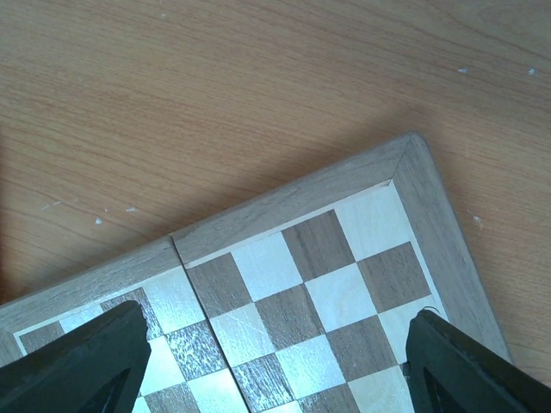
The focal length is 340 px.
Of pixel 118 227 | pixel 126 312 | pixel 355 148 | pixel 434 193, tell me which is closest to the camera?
pixel 126 312

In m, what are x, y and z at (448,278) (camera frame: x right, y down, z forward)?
(0.089, 0.037, 0.173)

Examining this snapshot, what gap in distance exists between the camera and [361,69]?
0.191 metres

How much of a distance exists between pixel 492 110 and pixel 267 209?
137mm

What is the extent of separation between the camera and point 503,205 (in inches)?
7.47

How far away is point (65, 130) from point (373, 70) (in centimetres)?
19.4

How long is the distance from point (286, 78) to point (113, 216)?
0.139 meters

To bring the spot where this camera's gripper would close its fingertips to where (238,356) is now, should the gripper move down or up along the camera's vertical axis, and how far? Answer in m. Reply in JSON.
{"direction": "down", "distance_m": 0.051}

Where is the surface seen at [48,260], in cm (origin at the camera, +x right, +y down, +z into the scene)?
(-15.3, 3.7, 22.5)

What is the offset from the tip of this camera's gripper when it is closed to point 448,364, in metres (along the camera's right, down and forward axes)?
(0.036, 0.000, -0.024)

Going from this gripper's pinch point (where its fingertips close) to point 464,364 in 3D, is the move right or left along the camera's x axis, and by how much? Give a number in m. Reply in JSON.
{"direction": "right", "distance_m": 0.036}

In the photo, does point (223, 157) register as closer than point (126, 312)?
No

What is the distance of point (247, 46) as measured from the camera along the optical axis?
0.197 meters

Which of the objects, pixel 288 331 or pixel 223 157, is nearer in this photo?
pixel 288 331

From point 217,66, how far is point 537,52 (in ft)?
0.581

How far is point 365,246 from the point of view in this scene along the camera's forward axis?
0.176 m

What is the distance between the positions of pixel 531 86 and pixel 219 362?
0.758 ft

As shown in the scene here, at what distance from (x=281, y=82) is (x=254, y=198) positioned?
7.1 centimetres

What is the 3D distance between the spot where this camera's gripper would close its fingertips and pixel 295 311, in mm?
92

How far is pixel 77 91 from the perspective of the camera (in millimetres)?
211

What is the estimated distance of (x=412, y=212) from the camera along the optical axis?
0.563ft

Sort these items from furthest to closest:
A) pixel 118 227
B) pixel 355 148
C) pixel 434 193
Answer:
1. pixel 118 227
2. pixel 355 148
3. pixel 434 193

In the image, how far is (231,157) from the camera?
204mm

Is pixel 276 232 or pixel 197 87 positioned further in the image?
pixel 197 87

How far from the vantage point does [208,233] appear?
7.23 inches

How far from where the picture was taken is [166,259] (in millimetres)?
188

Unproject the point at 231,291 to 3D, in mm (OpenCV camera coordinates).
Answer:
(-25, 47, 186)
